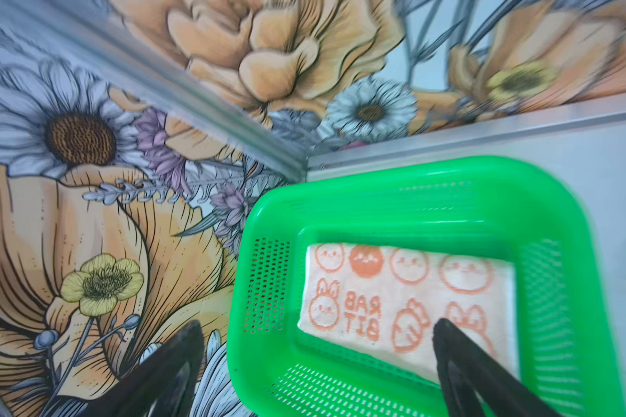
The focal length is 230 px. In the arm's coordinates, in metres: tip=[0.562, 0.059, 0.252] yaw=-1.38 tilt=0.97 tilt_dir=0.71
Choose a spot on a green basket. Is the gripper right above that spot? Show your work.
Green basket: at (427, 202)
Where the gripper would land: (432, 303)
Error right in the picture ≈ 0.016 m, after correcting for the viewing angle (in raw pixels, the point is left of the landing spot)
Error up in the picture ≈ 0.104 m
Picture right, in the arm's axes = (cos(yaw), sin(yaw)) = (cos(-1.38), sin(-1.38)) = (0.190, -0.982)
Picture up, in the arm's axes = (-sin(yaw), cos(yaw)) = (0.982, 0.190)
Move = error right · picture right + error up · picture up = 0.016 · (0.190, -0.982) + 0.104 · (0.982, 0.190) = (0.105, 0.004) m
New position = tip + move = (0.562, 0.059) + (0.105, 0.004) = (0.667, 0.063) m
Length of the move = √(0.105² + 0.004²) = 0.105 m
Lined up (within 0.02 m)? 0.105 ≥ 0.02, so no
